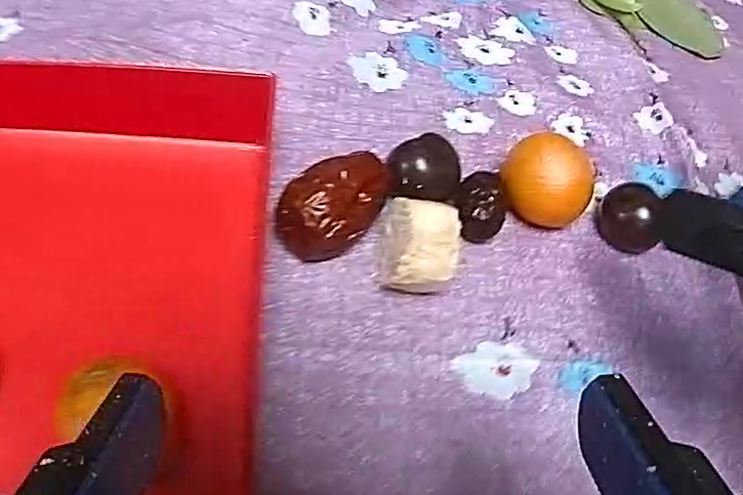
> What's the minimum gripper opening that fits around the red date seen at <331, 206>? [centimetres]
around 2.8 cm
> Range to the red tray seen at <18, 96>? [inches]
around 8.1 in
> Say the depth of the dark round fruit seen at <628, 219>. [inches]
around 9.0 in
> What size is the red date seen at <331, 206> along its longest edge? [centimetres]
around 4.4 cm
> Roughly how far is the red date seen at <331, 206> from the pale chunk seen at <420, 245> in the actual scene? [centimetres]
around 3.1 cm
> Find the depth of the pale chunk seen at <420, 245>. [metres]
around 0.189 m
